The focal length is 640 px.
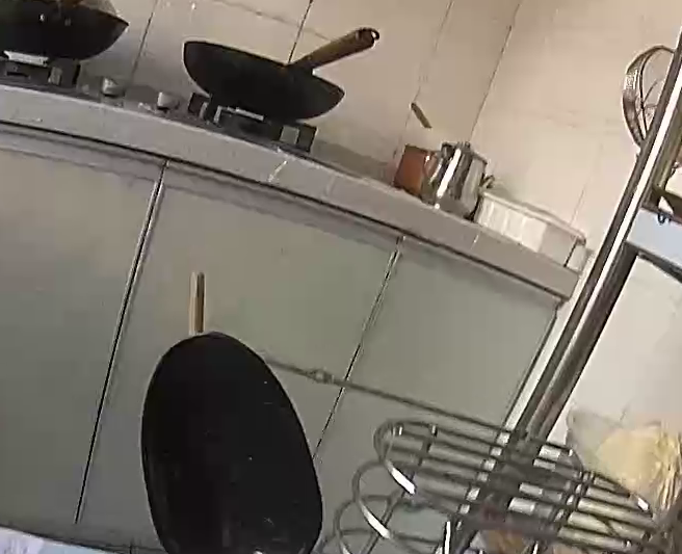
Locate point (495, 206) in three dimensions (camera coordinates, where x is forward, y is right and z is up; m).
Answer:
(1.329, 0.323, 0.159)

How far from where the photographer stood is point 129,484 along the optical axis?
1.02 meters

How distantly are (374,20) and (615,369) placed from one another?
38.64 inches

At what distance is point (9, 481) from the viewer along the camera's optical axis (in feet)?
3.10

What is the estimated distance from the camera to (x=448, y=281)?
1115 millimetres

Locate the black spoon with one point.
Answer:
(233, 467)

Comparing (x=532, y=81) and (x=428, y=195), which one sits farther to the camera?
(x=532, y=81)

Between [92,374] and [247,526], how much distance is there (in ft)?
3.01

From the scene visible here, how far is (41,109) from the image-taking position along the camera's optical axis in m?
0.81

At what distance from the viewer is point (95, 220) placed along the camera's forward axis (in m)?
0.89

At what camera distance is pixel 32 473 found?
953 millimetres

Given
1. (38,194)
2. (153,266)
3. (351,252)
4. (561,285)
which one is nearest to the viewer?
(38,194)

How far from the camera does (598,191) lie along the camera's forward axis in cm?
121.5

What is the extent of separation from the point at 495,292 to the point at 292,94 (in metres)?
0.50

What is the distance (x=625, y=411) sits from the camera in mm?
1007

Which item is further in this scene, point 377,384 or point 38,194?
point 377,384

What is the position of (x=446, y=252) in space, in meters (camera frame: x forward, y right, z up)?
(1.097, 0.180, 0.047)

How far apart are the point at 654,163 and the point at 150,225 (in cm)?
67.3
